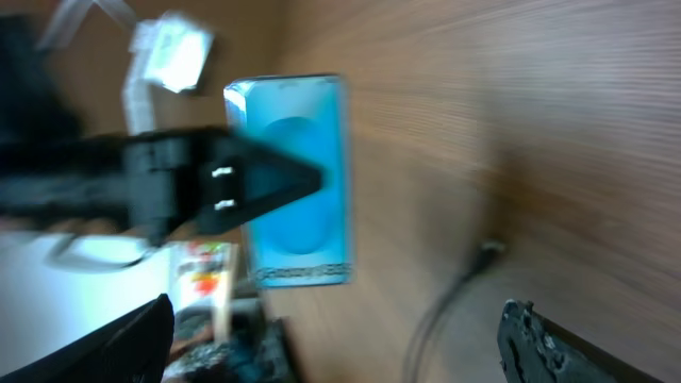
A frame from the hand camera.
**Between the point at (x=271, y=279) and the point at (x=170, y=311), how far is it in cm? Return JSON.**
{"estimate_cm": 16}

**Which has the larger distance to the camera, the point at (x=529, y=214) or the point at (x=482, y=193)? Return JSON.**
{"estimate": "point at (x=482, y=193)"}

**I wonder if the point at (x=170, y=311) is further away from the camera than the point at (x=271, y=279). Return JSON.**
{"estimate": false}

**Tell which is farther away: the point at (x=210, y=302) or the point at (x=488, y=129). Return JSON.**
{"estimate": "point at (x=210, y=302)"}

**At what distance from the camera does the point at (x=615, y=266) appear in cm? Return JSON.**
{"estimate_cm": 15}

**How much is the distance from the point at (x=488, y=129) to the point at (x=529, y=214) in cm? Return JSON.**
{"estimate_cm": 6}

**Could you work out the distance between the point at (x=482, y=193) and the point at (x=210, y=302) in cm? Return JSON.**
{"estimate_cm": 243}

